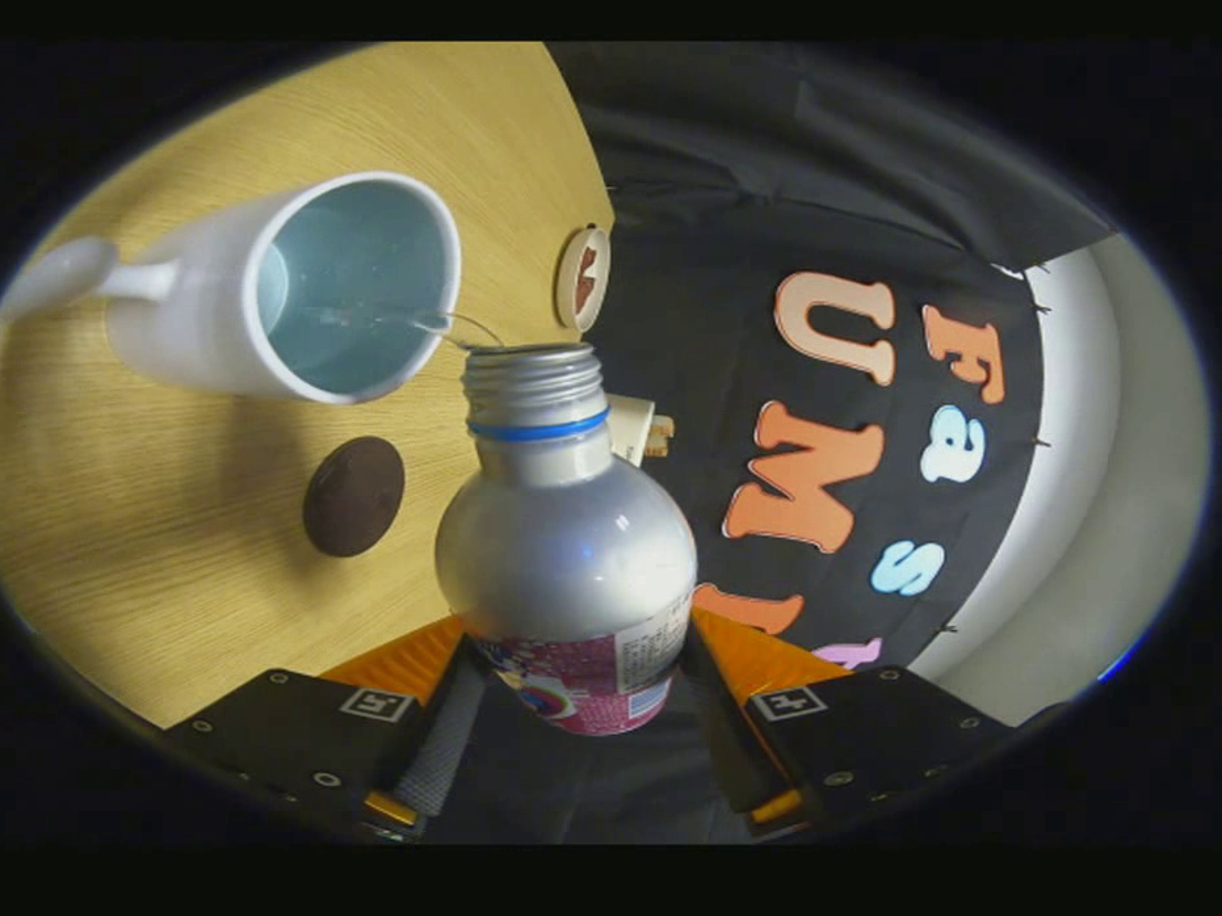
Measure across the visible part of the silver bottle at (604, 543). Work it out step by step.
Actual size ~ 6.6 cm
Edges: (443, 517), (696, 558)
Apparent size = sqrt((696 - 443)**2 + (558 - 517)**2) = 256 px
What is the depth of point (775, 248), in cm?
77.9
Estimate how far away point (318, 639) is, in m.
0.257
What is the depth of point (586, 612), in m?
0.088
